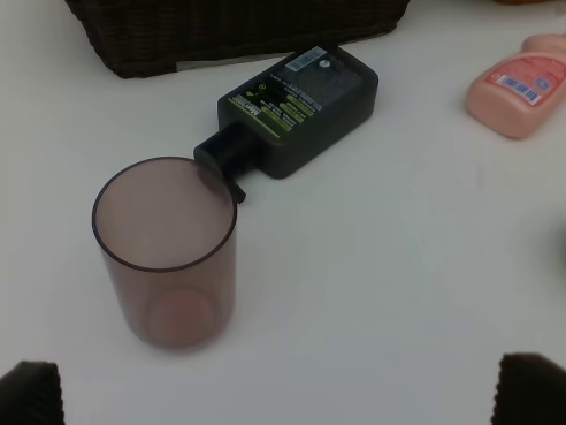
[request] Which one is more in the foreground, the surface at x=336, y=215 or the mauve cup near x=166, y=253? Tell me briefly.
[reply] Closer: the mauve cup near x=166, y=253
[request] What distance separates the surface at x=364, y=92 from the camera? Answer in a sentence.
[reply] It's about 47.5 cm away.
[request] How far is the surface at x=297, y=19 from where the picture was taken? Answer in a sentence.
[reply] That's 52.2 cm.
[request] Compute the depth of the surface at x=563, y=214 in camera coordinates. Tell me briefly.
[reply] Depth: 46.4 cm.
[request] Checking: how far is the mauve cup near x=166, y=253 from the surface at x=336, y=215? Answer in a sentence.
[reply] I get 12.2 cm.
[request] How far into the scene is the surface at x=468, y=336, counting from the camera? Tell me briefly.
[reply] 40.5 cm or so.
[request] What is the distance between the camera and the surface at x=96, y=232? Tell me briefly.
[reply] About 32.3 cm from the camera.
